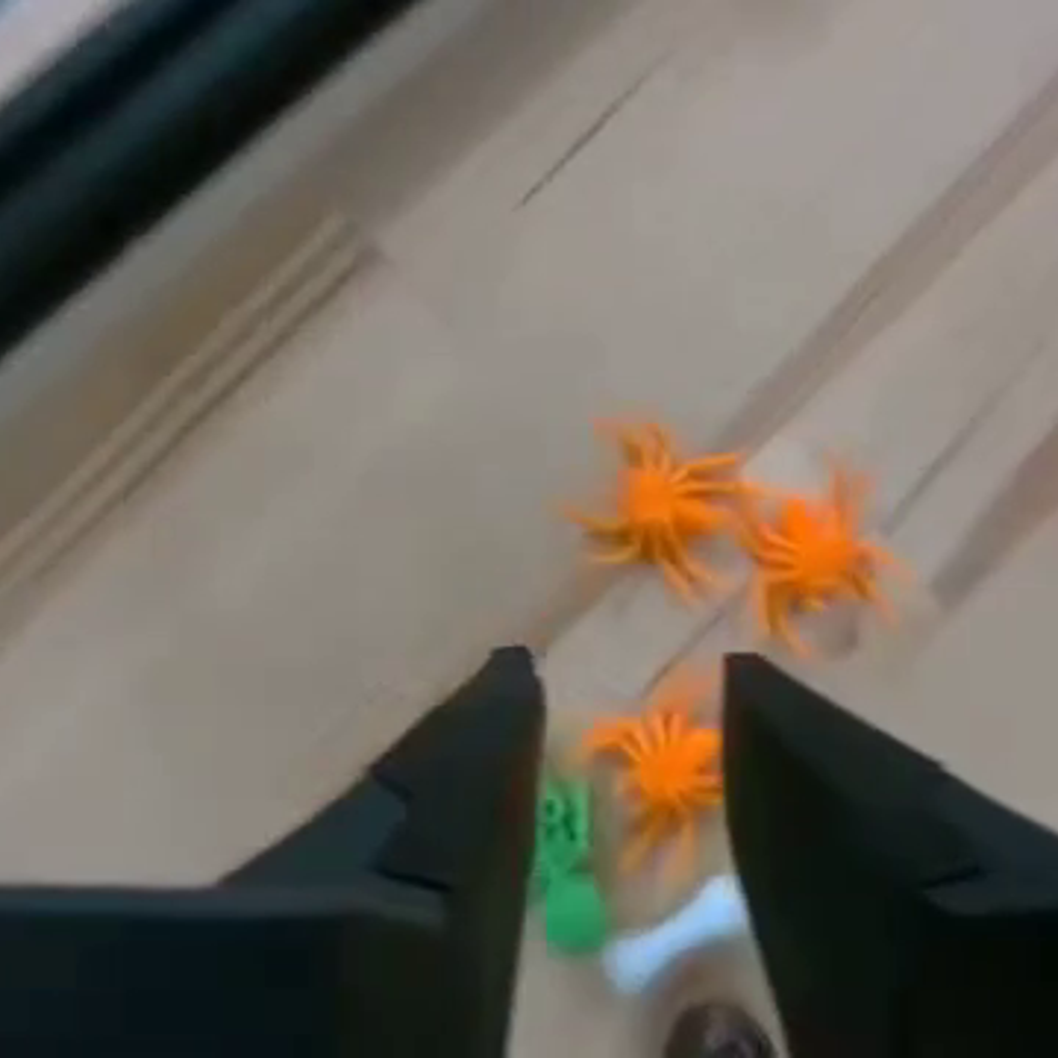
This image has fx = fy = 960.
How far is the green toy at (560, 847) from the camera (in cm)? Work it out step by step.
Real size ≈ 3.0 cm
Endpoints: (547, 765), (578, 957)
Apparent size = √((578 - 547)² + (957 - 765)²) = 194 px
Distance = focal length × real size / apparent size = 960 × 3.0 / 194 = 14.8 cm
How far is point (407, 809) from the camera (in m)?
0.068
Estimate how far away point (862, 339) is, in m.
0.156
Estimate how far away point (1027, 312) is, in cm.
15.9
